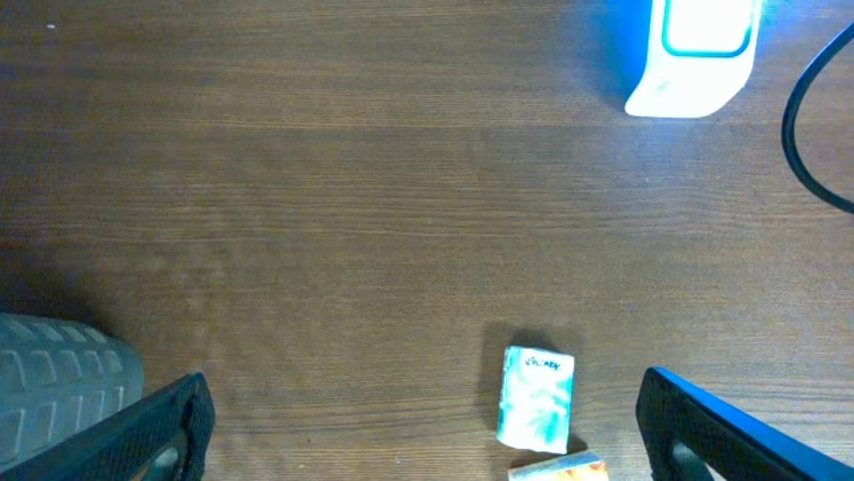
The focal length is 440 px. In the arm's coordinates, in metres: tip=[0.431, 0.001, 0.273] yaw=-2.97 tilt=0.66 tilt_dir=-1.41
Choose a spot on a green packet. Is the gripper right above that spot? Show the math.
Green packet: pixel (535, 402)
Going straight down, the gripper lands at: (422, 348)
Offset right in the picture ≈ 0.090 m
Offset up in the picture ≈ -0.040 m
Picture right, in the arm's axes = (cos(yaw), sin(yaw)) = (cos(-2.97), sin(-2.97)) = (-0.985, -0.171)
Picture up, in the arm's axes = (-sin(yaw), cos(yaw)) = (0.171, -0.985)
Move = offset right · picture right + offset up · picture up = 0.090 · (-0.985, -0.171) + (-0.040) · (0.171, -0.985) = (-0.095, 0.024) m
Target = tip + move = (0.431, 0.001) + (-0.095, 0.024) = (0.336, 0.025) m
Length of the move = √((-0.095)² + 0.024²) = 0.098 m
Lined up (within 0.02 m)? 0.098 ≥ 0.02, so no
